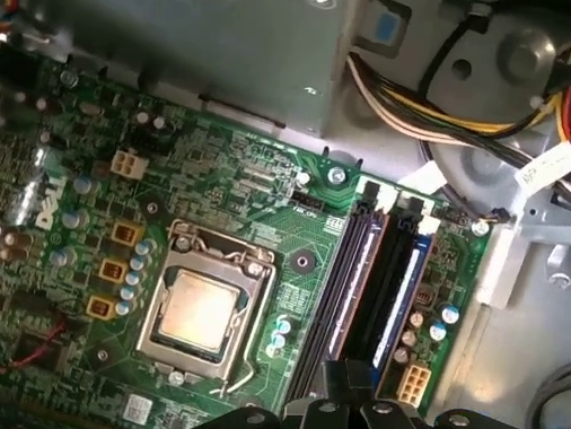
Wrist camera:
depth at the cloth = can't see any cloth
lens-to-pixel <15, 69> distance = 20.1 cm
camera depth of pixel <81, 305> = 21.5 cm
CPU socket pixel = <198, 312>
